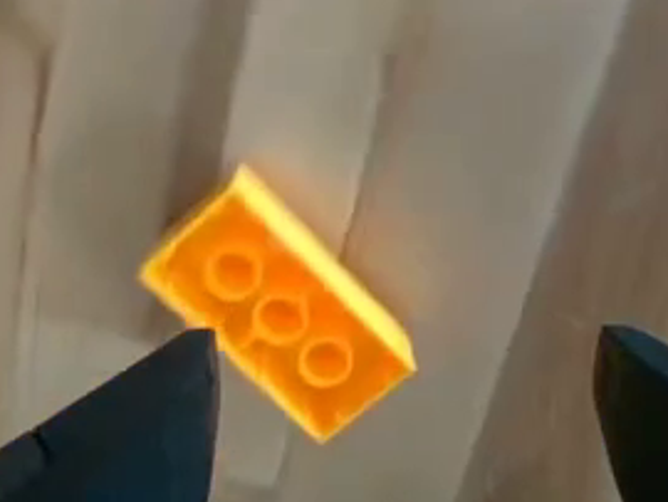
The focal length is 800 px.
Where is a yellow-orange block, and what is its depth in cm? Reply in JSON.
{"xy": [243, 273], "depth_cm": 19.0}
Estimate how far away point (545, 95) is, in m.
0.198
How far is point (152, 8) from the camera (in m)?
0.189
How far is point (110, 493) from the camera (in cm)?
6.9
